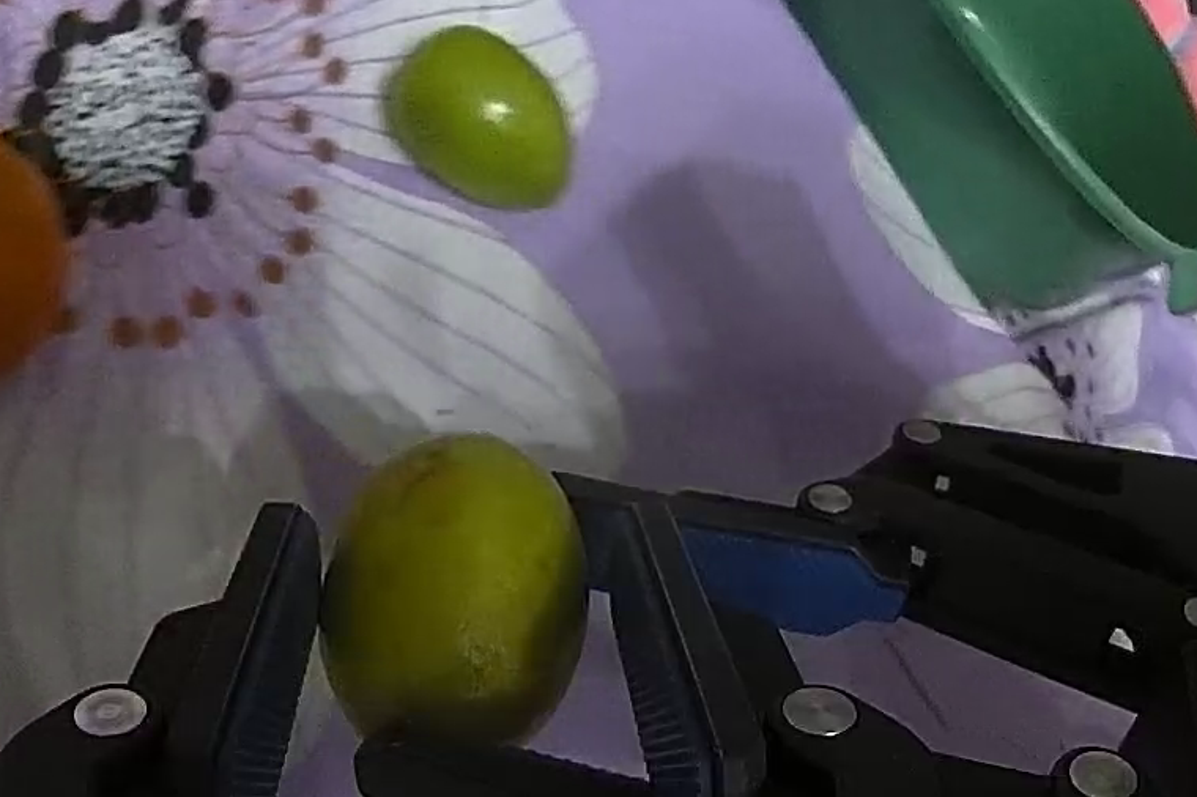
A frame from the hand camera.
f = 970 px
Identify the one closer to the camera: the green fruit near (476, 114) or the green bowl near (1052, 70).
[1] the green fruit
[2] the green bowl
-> [1] the green fruit
